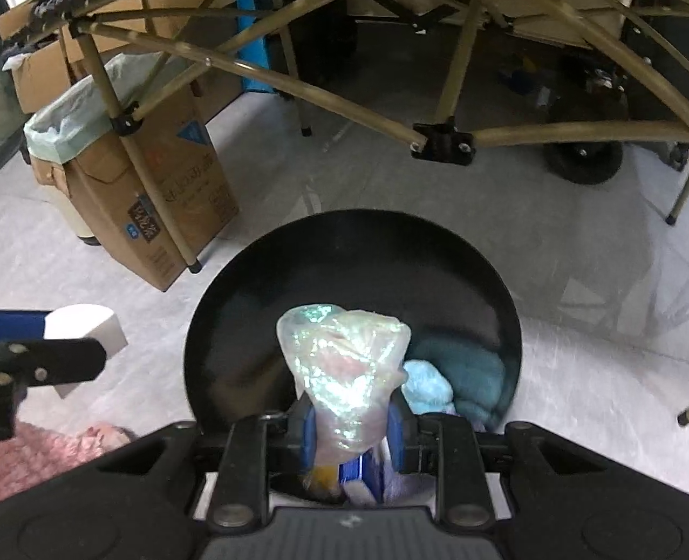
Can you tell me whether the spot at pixel 167,273 or the spot at pixel 538,78 is closer to the camera? Format: JSON Answer: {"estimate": "spot at pixel 167,273"}
Which of the spot at pixel 390,110 and the spot at pixel 236,98 is at the greater distance from the camera? Format: JSON Answer: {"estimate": "spot at pixel 236,98"}
Determine whether the spot at pixel 238,191 is positioned farther from the camera than the spot at pixel 447,304. Format: JSON Answer: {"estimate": true}
